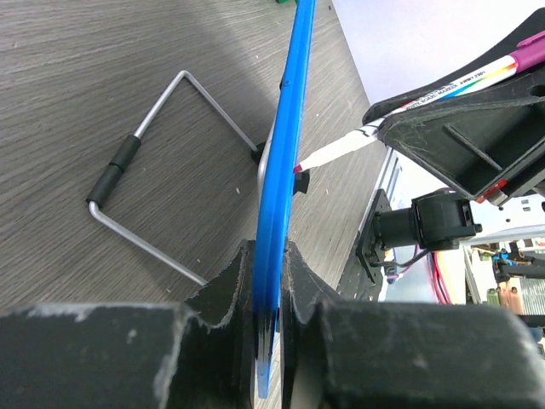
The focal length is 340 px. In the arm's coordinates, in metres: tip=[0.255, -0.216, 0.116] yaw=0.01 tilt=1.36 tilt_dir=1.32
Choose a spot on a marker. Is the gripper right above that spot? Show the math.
Marker: at (529, 54)
Where the gripper would land: (136, 272)
Offset right in the image ≈ 0.075 m
Offset up in the image ≈ 0.097 m
Image right, in the arm's axes = (cos(yaw), sin(yaw)) = (cos(0.01), sin(0.01)) = (1.000, 0.010)
Image up, in the arm's axes = (-sin(yaw), cos(yaw)) = (-0.010, 1.000)
Move = offset right × image right + offset up × image up = 0.075 × (1.000, 0.010) + 0.097 × (-0.010, 1.000) = (0.074, 0.098) m
New position = tip + move = (0.255, -0.216) + (0.074, 0.098) = (0.329, -0.118) m
Length of the move = √(0.074² + 0.098²) = 0.123 m
Lined up (within 0.02 m)? 0.123 ≥ 0.02, so no
